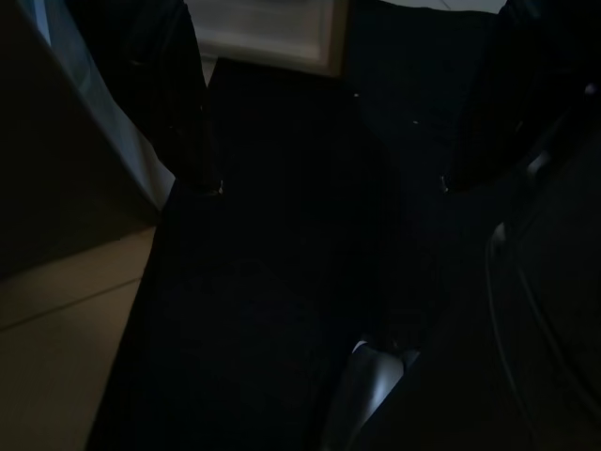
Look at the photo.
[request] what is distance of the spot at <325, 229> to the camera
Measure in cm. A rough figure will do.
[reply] 68
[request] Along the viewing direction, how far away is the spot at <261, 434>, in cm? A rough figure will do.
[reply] 53
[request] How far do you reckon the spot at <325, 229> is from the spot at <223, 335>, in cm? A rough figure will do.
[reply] 26
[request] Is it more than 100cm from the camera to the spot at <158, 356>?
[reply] No
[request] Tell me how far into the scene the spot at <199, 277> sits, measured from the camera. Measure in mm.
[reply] 638
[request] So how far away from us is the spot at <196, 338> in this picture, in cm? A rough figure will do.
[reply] 59
